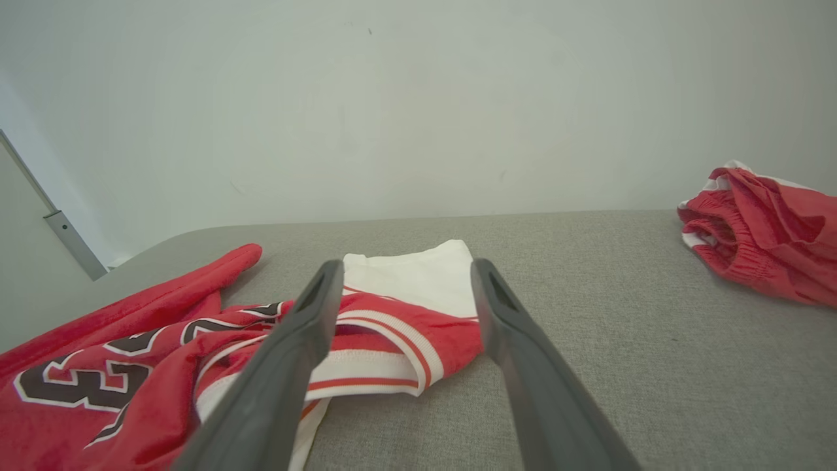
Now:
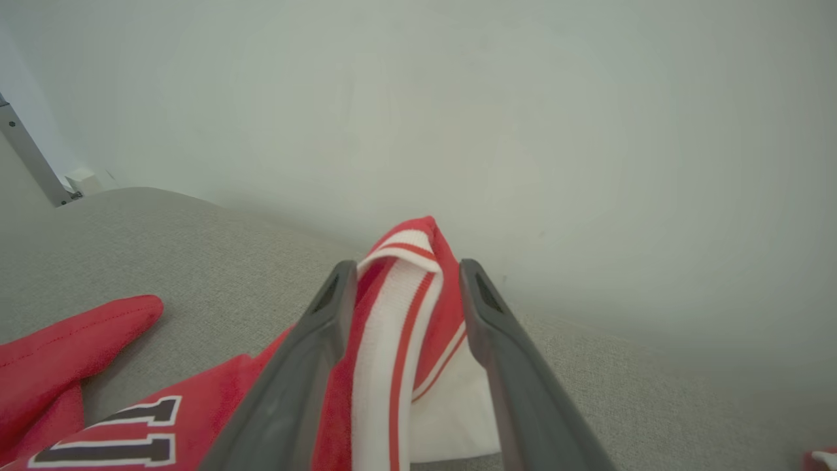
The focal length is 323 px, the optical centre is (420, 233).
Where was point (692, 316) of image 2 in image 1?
[702, 178]
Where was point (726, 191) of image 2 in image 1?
[674, 76]
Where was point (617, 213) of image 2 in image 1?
[609, 121]
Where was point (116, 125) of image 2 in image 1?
[241, 198]
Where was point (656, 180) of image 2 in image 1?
[624, 88]
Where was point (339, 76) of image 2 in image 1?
[395, 103]
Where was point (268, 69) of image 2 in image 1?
[347, 117]
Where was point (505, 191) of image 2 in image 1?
[527, 137]
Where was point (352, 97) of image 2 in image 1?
[406, 113]
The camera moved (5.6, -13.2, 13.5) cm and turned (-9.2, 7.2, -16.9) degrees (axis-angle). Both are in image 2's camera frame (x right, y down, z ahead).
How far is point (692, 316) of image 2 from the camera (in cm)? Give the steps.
Same point in image 1: (702, 178)
Lens distortion: small
Without the rotation = (702, 178) rotated by (9.2, -7.2, 16.9) degrees = (652, 205)
Parallax in y = 205 - 316 = -111 px
Pixels from centre = 205 - 233 = -28 px
Depth = (focal length * move down - pixels from centre * move ahead) / parallax = (323 * (-13.2) - (-28) * 13.5) / (-111) = (-4263.6 - (-378)) / (-111) = -3885.6 / (-111) = 35.0 cm
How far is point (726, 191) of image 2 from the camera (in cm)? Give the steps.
Same point in image 1: (674, 76)
Lens distortion: too large to triangulate
Estimated depth: about 27.7 cm
